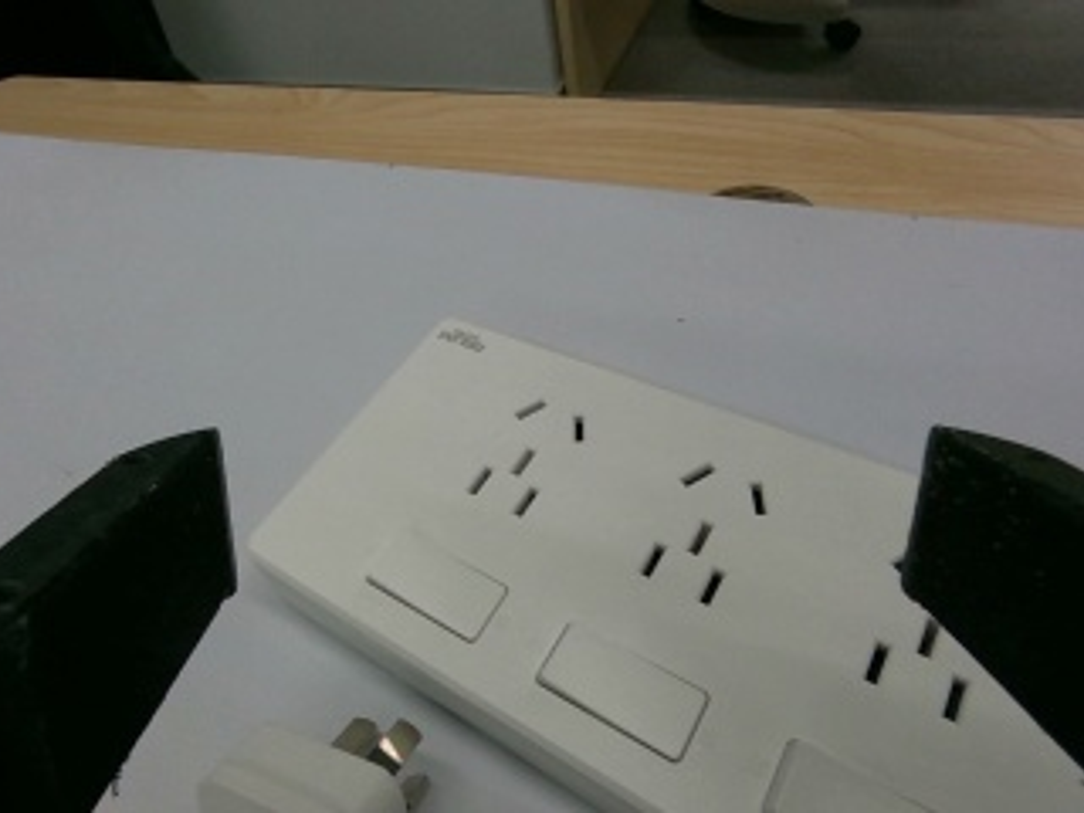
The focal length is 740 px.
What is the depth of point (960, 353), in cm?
20.2
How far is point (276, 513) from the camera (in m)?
0.18
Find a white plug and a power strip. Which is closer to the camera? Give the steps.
White plug: at (282, 774), depth ≈ 12.8 cm
Power strip: at (604, 557), depth ≈ 15.5 cm
Comparison: 12.8 < 15.5
Closer: white plug
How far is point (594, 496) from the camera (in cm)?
16.5
